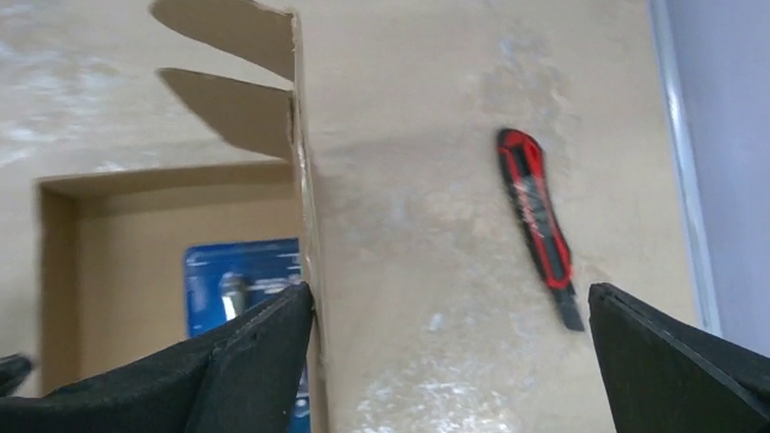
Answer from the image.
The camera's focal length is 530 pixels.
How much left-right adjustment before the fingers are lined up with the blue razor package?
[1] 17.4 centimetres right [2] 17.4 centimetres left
2
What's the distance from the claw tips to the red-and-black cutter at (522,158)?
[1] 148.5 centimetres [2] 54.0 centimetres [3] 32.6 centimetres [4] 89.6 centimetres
3
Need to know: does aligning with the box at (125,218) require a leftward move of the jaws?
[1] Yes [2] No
1
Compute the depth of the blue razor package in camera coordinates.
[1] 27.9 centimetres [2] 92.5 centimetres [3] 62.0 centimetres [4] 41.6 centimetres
4
